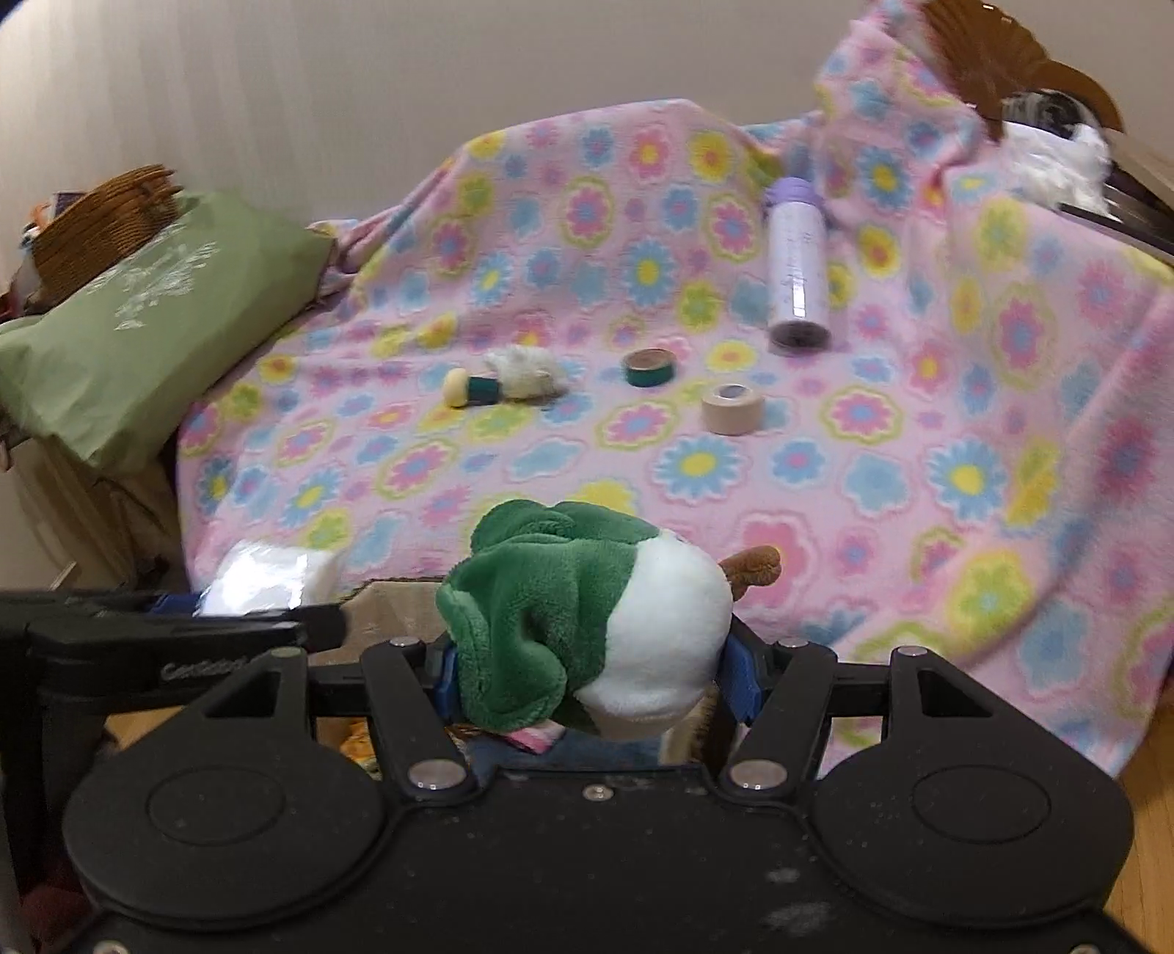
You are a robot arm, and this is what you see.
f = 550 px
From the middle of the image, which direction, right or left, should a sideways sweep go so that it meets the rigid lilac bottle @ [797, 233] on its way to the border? Right
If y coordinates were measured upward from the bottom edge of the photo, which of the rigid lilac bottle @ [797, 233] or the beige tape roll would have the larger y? The rigid lilac bottle
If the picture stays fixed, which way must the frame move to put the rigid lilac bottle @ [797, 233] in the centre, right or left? Right
